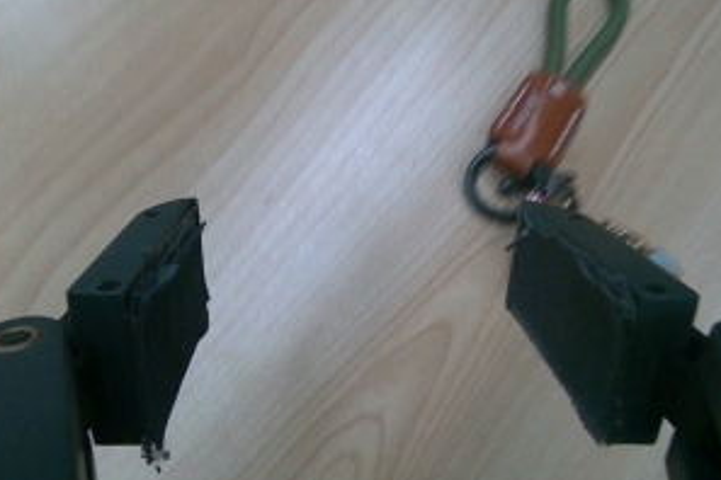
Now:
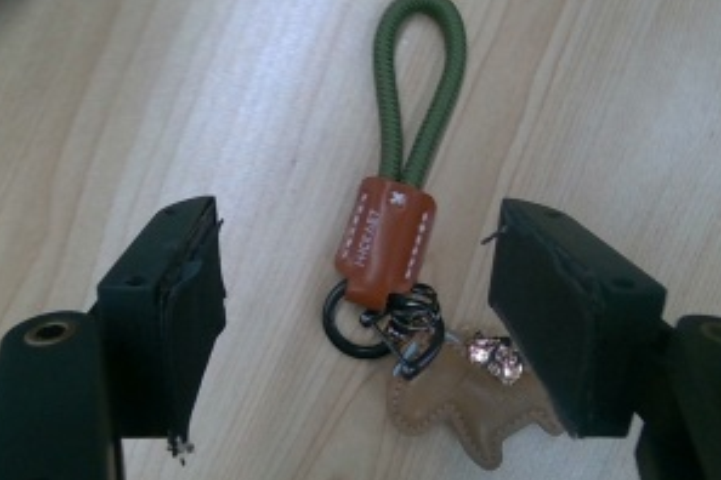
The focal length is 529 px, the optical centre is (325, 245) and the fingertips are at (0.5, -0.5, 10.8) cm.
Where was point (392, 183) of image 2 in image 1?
[553, 78]
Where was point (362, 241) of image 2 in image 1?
[520, 115]
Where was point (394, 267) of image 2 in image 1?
[545, 141]
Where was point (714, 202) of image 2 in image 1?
out of view
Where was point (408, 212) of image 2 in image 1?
[564, 104]
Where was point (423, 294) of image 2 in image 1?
[561, 181]
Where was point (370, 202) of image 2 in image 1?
[532, 88]
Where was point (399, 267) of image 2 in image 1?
[549, 142]
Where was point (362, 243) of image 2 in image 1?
[520, 117]
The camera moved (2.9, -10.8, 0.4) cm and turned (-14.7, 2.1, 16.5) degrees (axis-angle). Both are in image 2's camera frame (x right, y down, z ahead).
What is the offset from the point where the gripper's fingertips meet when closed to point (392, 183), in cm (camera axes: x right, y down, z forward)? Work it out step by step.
In image 1: (553, 78)
Lens distortion: small
Corrected for the turn = (553, 78) rotated by (14.7, -2.1, -16.5) degrees = (476, -149)
Parallax in y = -149 - 183 = -332 px
Pixels from centre = -149 - 245 = -394 px
Depth = (focal length × move down - pixels from centre × move ahead) / parallax = (529 × (-10.8) - (-394) × 0.4) / (-332) = (-5713.2 - (-157.6)) / (-332) = -5555.6 / (-332) = 16.7 cm
Right of the camera = (x - centre x) × depth / focal length = (392 - 325) × 16.7 / 529 = 2.1 cm
Down from the camera = (y - centre y) × depth / focal length = (183 - 245) × 16.7 / 529 = -2.0 cm
Offset = (right, down, depth) - fingertips = (2.1, -2.0, 16.7) - (0.5, -0.5, 10.8) = (1.6, -1.5, 5.9) cm
Between the fingers? no
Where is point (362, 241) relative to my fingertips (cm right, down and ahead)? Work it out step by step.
In image 1: (520, 115)
Lens distortion: small
Corrected for the turn = (520, 115) rotated by (14.7, -2.1, -16.5) degrees = (450, -93)
Parallax in y = -93 - 241 = -334 px
Pixels from centre = -93 - 245 = -338 px
Depth = (focal length × move down - pixels from centre × move ahead) / parallax = (529 × (-10.8) - (-338) × 0.4) / (-334) = (-5713.2 - (-135.2)) / (-334) = -5578 / (-334) = 16.7 cm
Right of the camera = (x - centre x) × depth / focal length = (362 - 325) × 16.7 / 529 = 1.2 cm
Down from the camera = (y - centre y) × depth / focal length = (241 - 245) × 16.7 / 529 = -0.1 cm
Offset = (right, down, depth) - fingertips = (1.2, -0.1, 16.7) - (0.5, -0.5, 10.8) = (0.7, 0.4, 5.9) cm
Between the fingers? no
